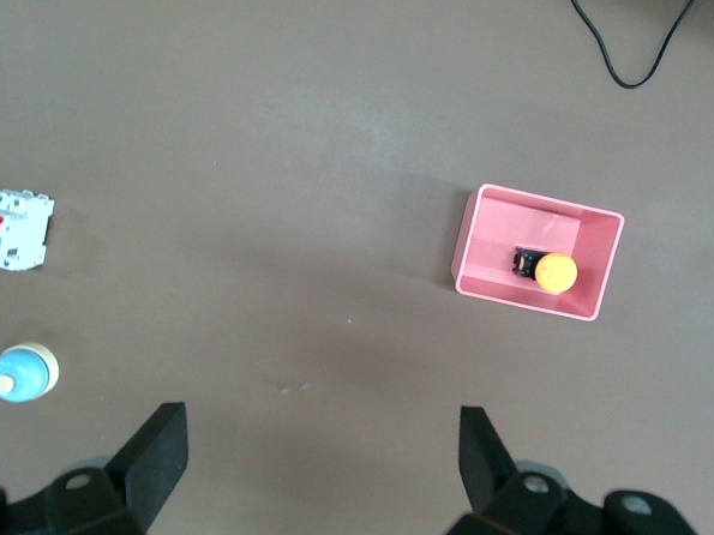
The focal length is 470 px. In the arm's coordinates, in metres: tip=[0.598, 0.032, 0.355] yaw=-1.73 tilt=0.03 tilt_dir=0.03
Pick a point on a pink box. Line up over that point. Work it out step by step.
Pink box: at (505, 220)
Where the gripper would land: (347, 273)
Error right in the image ≈ 0.176 m
Error up in the image ≈ 0.058 m
Image right, in the arm's axes = (cos(yaw), sin(yaw)) = (cos(-1.73), sin(-1.73)) = (-0.159, -0.987)
Image up, in the arm's axes = (-sin(yaw), cos(yaw)) = (0.987, -0.159)
Move = error right · image right + error up · image up = 0.176 · (-0.159, -0.987) + 0.058 · (0.987, -0.159) = (0.029, -0.183) m
Target = tip + move = (0.598, 0.032) + (0.029, -0.183) = (0.627, -0.151) m
Length of the move = √(0.029² + (-0.183)²) = 0.185 m
Lined up before the move (within 0.02 m)? 0.185 ≥ 0.02, so no
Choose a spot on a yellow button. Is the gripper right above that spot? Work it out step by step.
Yellow button: at (556, 268)
Where the gripper would land: (347, 273)
Error right in the image ≈ 0.199 m
Error up in the image ≈ 0.014 m
Image right, in the arm's axes = (cos(yaw), sin(yaw)) = (cos(-1.73), sin(-1.73)) = (-0.159, -0.987)
Image up, in the arm's axes = (-sin(yaw), cos(yaw)) = (0.987, -0.159)
Move = error right · image right + error up · image up = 0.199 · (-0.159, -0.987) + 0.014 · (0.987, -0.159) = (-0.018, -0.199) m
Target = tip + move = (0.598, 0.032) + (-0.018, -0.199) = (0.580, -0.167) m
Length of the move = √((-0.018)² + (-0.199)²) = 0.200 m
Lined up (within 0.02 m)? 0.200 ≥ 0.02, so no
